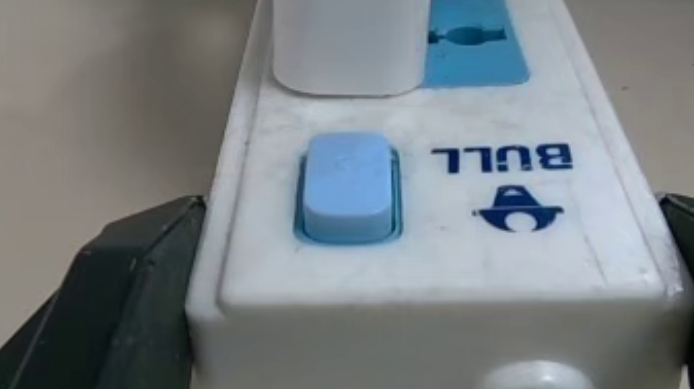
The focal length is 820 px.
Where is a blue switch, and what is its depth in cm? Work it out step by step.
Position in the image: (353, 178)
Endpoints: (299, 188), (398, 188)
Size in pixels = 398 - 299 = 99 px
Physical size ~ 1.2 cm
Depth = focal length * physical size / size in pixels = 820 * 1.2 / 99 = 9.9 cm
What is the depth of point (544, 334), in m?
0.09
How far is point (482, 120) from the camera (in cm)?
11.4
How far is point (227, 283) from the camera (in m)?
0.09
